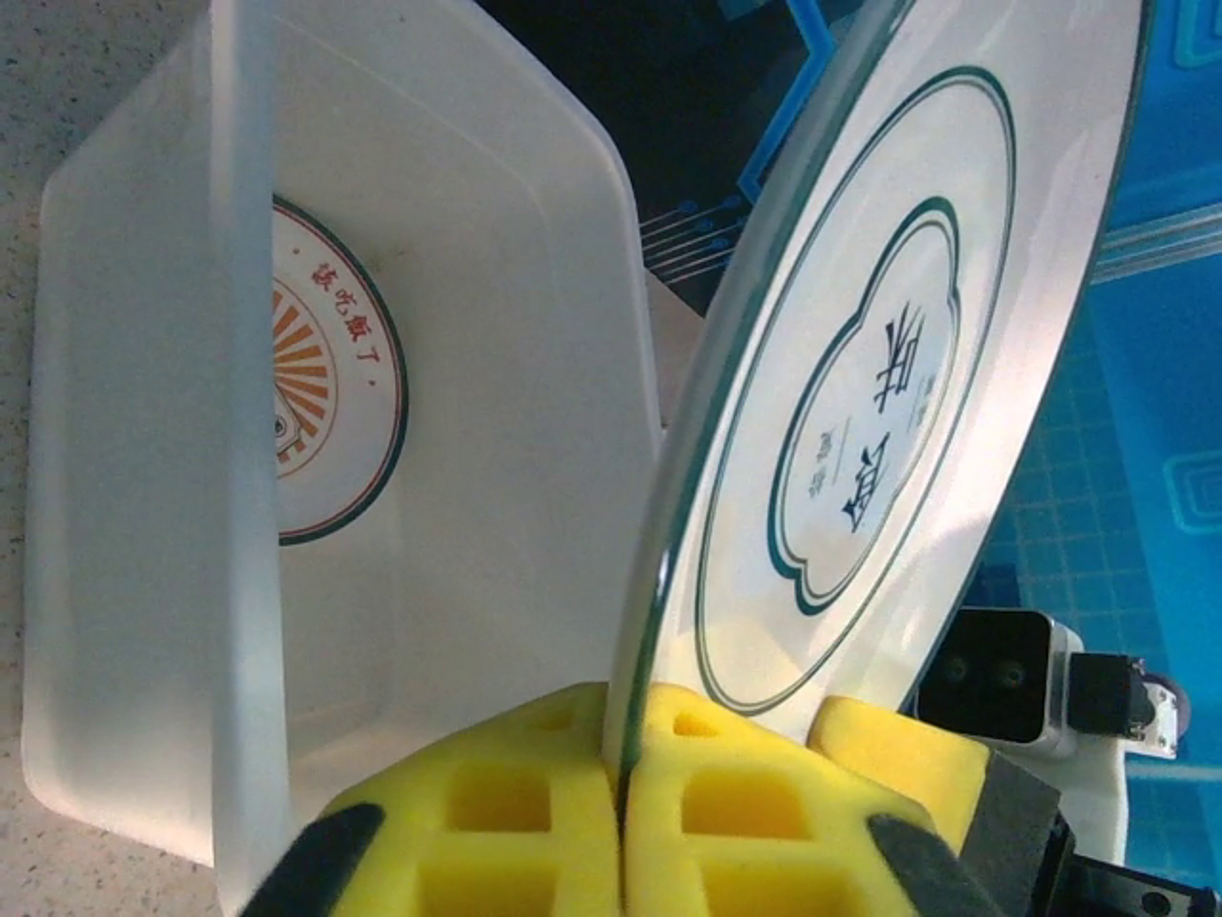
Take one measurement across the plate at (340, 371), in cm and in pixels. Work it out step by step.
Actual span ≈ 16.1 cm
Edges: (336, 240), (343, 526)
Span in the image = √((343 − 336)² + (526 − 240)²) = 286 px
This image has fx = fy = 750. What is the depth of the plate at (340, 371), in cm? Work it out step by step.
Depth = focal length × actual span / span in the image = 750 × 16.1 / 286 = 42.2 cm
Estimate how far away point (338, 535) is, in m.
0.41
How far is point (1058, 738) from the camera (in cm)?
21.6
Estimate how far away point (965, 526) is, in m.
0.20
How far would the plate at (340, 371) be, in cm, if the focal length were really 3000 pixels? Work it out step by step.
Depth = focal length × actual span / span in the image = 3000 × 16.1 / 286 = 168.9 cm
